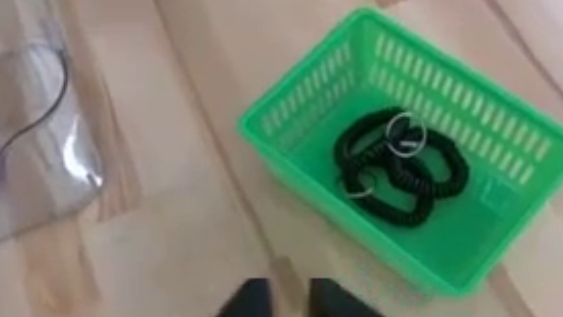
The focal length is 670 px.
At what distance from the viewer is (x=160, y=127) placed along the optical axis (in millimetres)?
442

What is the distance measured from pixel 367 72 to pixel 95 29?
203 mm

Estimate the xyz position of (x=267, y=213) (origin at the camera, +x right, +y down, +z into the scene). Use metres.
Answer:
(-0.009, 0.034, 0.407)

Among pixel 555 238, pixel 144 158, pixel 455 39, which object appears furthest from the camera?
pixel 455 39

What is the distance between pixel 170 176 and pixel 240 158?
46 mm

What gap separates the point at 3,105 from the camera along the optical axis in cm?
45.9

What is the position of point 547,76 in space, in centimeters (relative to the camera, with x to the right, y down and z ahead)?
(17.0, -5.2, 44.4)

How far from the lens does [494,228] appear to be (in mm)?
389

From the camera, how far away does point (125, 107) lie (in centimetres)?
45.2

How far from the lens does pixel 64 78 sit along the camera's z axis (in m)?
0.47

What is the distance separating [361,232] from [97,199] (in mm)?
172

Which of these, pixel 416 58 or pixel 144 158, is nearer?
pixel 416 58

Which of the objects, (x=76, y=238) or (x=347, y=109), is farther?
(x=347, y=109)

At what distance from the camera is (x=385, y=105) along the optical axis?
436 mm

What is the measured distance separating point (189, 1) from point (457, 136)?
219 mm

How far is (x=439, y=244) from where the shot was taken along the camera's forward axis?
0.39m

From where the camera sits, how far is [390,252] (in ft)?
1.11
